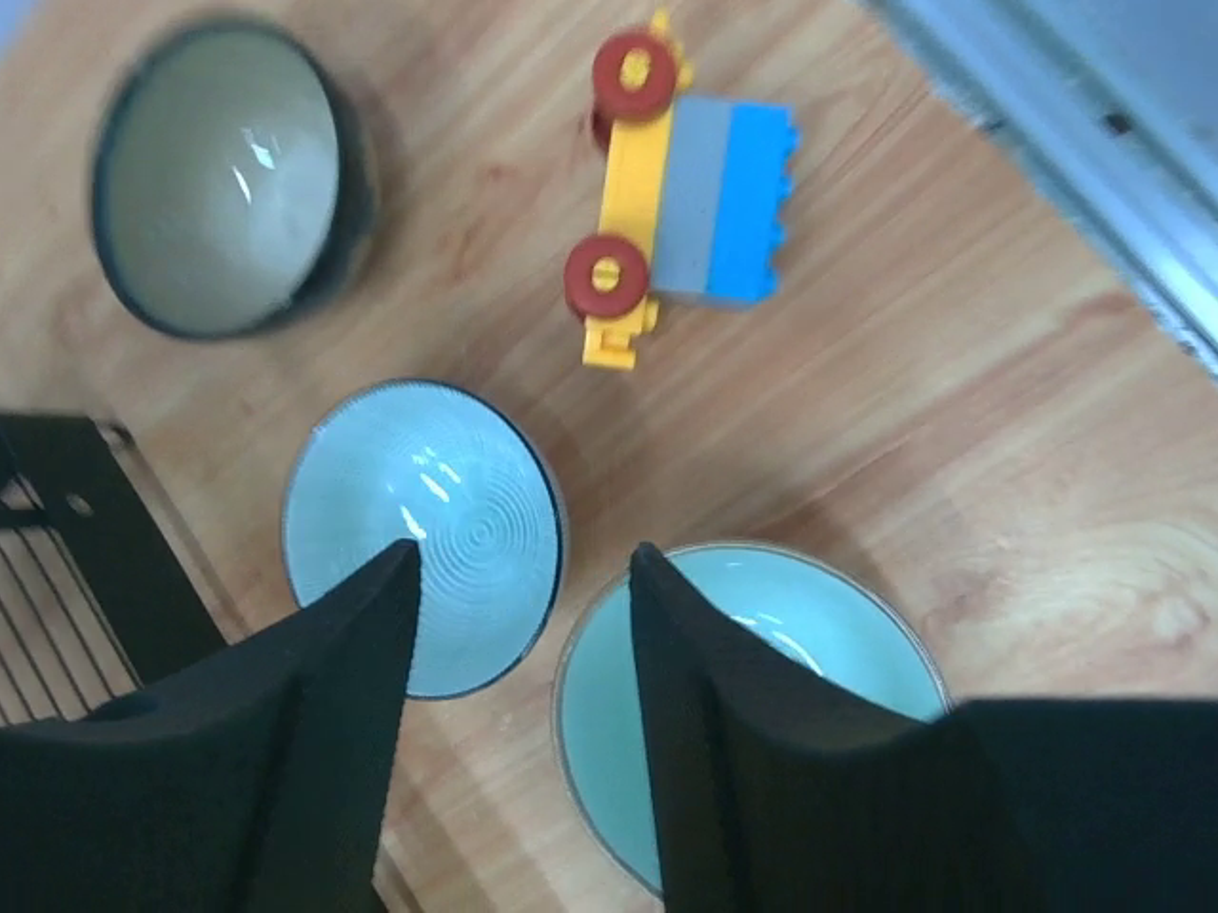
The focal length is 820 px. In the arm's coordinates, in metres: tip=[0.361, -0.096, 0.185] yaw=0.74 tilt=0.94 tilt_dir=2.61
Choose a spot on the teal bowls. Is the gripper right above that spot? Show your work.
Teal bowls: at (463, 495)
Going straight down, the gripper lands at: (709, 510)
Offset right in the image ~ -0.087 m
Offset up in the image ~ 0.005 m
Image right, in the arm's axes = (cos(yaw), sin(yaw)) = (cos(0.74), sin(0.74)) = (0.738, 0.674)
Image up, in the arm's axes = (-sin(yaw), cos(yaw)) = (-0.674, 0.738)
Move = offset right * image right + offset up * image up = -0.087 * (0.738, 0.674) + 0.005 * (-0.674, 0.738) = (-0.068, -0.055) m
Goal = tip + move = (0.361, -0.096) + (-0.068, -0.055) = (0.293, -0.151) m
Distance to move = sqrt((-0.068)**2 + (-0.055)**2) = 0.087 m
Lined up (within 0.02 m)? 0.087 >= 0.02, so no
